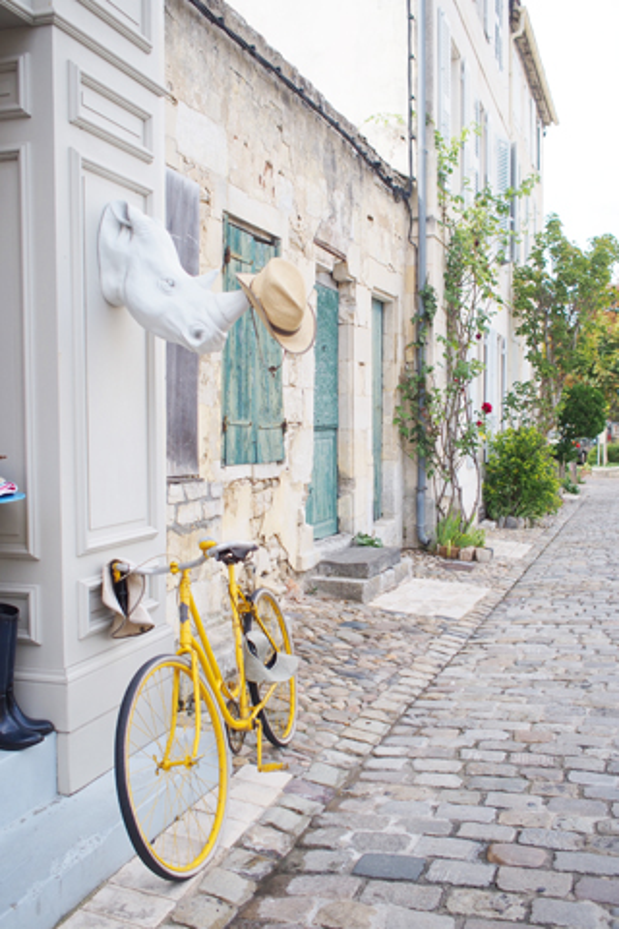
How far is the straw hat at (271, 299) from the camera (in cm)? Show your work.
Endpoints: (265, 265), (308, 350)
Actual span ~ 30.7 cm
Span in the image = sqrt((308 - 265)**2 + (350 - 265)**2) = 95 px
Focal length ~ 860 px
Depth = focal length * actual span / span in the image = 860 * 30.7 / 95 = 277.9 cm
